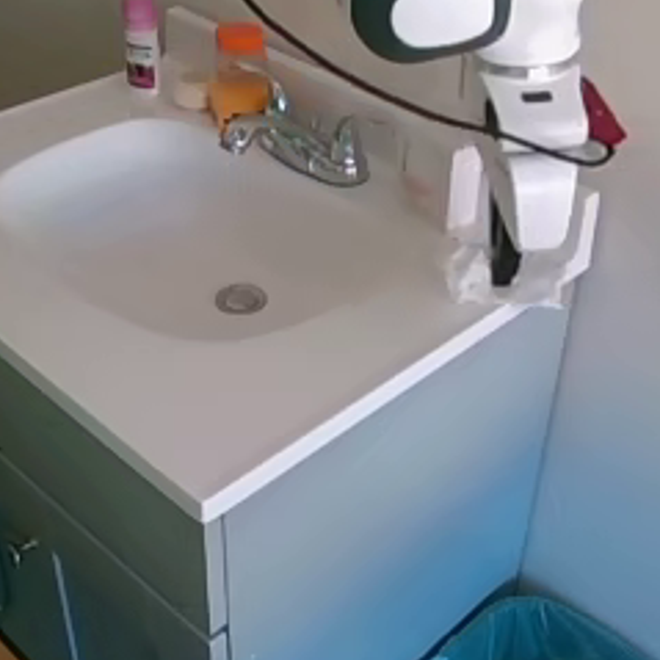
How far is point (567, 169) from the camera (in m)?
0.759
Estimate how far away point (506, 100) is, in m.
0.758
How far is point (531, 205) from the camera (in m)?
0.767
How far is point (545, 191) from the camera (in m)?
0.763
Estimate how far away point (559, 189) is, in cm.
76.3
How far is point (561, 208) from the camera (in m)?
0.771
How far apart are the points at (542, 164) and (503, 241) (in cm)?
13.0
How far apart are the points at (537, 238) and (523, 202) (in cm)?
3.2
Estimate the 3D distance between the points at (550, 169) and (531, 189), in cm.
1.9
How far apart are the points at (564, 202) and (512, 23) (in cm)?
13.1
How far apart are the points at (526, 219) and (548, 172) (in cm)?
3.8
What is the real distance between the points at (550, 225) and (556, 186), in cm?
3.0
